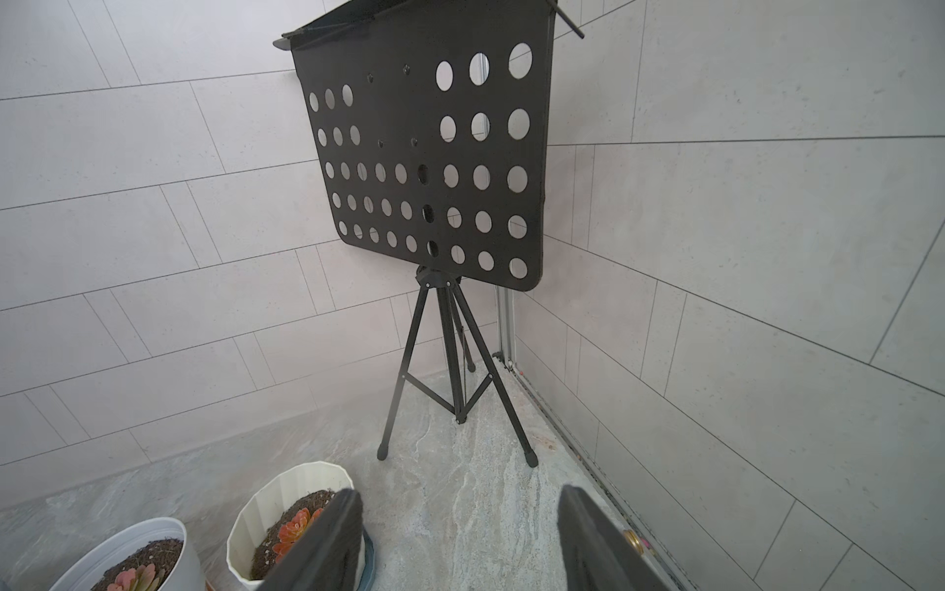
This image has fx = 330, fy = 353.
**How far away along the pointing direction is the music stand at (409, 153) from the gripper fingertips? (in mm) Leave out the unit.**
377

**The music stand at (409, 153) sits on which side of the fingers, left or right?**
left

